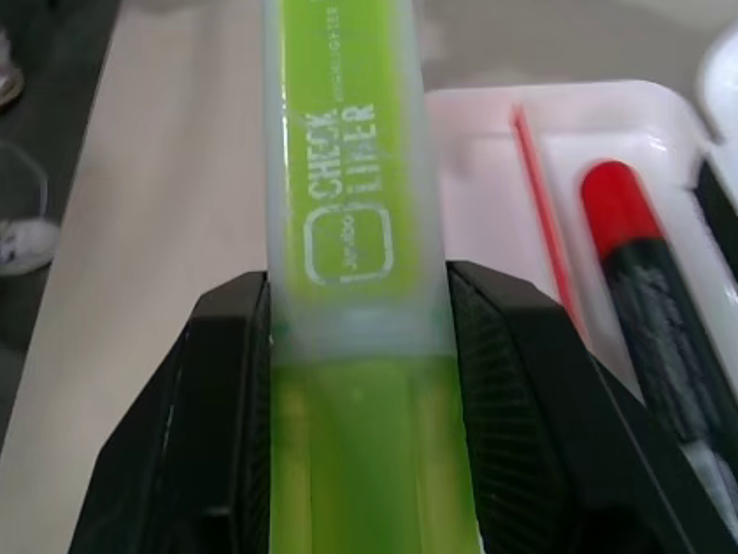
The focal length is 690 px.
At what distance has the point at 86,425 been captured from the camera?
17.8cm

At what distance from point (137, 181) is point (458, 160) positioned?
108 mm

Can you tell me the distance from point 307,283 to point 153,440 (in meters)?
0.034

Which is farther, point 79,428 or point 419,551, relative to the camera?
point 79,428

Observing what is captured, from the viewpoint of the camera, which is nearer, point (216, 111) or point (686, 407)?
point (686, 407)

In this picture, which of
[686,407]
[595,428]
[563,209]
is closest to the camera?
[595,428]

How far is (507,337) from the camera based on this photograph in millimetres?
74

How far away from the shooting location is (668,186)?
21.7cm

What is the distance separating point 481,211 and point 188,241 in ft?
0.298

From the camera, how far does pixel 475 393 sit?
83mm

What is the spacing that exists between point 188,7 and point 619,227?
206 mm

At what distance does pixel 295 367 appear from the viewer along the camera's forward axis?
0.089m

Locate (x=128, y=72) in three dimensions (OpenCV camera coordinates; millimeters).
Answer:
(-97, -83, 267)

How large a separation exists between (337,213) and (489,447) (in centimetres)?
3.7

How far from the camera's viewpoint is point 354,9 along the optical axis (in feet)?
0.360

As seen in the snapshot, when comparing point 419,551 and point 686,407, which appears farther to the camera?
point 686,407

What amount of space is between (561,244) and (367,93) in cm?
11.5

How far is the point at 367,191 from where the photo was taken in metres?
0.096

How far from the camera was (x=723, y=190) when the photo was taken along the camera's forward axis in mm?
205

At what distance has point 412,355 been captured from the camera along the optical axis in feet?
0.291

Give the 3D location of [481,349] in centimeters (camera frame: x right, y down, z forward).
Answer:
(1.3, 0.8, 8.2)

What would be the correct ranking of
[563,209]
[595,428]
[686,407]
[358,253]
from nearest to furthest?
[595,428] < [358,253] < [686,407] < [563,209]

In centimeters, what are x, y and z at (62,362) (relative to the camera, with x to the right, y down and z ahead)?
(-8.7, 2.4, 18.9)
